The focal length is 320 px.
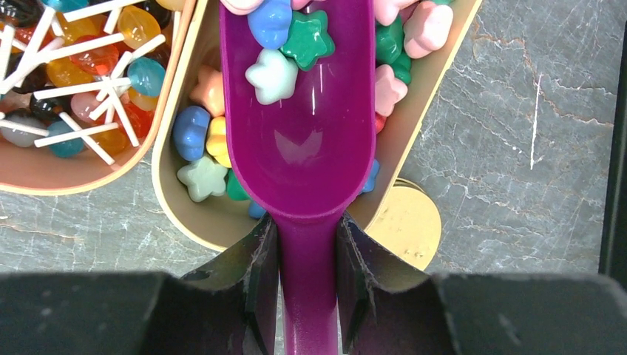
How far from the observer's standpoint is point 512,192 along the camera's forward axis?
238 mm

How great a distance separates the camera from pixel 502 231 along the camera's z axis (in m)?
0.25

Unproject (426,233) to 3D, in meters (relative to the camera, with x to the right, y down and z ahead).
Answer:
(0.076, 0.036, 0.211)

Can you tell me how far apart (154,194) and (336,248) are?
4.01 inches

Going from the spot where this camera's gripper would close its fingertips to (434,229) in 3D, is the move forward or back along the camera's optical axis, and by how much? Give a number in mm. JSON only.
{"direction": "forward", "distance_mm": 62}

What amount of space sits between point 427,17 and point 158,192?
0.424ft

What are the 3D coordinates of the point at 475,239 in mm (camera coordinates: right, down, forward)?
(125, 47, 244)

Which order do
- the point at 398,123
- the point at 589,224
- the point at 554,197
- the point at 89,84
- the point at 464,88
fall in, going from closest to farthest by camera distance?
the point at 89,84
the point at 398,123
the point at 464,88
the point at 554,197
the point at 589,224

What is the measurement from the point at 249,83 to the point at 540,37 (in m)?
0.19

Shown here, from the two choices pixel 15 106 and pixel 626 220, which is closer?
pixel 15 106

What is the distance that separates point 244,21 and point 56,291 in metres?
0.12

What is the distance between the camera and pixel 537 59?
0.20m

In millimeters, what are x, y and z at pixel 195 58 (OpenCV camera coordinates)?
(-49, -51, 134)

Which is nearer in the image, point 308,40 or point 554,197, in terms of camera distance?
point 308,40

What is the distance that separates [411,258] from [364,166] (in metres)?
0.11

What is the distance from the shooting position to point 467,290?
0.03 m

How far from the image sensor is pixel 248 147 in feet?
0.45

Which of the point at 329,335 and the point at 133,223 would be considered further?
the point at 133,223

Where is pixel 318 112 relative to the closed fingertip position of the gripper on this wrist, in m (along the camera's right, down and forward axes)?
(0.005, -0.048, 0.001)

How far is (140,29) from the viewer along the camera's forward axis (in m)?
0.11

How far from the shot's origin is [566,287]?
33 mm

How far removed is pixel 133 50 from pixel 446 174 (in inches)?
7.46

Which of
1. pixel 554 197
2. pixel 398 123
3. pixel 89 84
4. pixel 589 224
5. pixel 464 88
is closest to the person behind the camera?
pixel 89 84

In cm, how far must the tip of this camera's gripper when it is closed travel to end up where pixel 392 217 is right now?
7.0

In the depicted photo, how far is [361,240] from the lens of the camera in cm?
10.3

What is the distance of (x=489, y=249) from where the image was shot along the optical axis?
25.3cm

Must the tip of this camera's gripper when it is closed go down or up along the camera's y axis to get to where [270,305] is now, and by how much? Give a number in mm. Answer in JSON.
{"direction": "down", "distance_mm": 21}
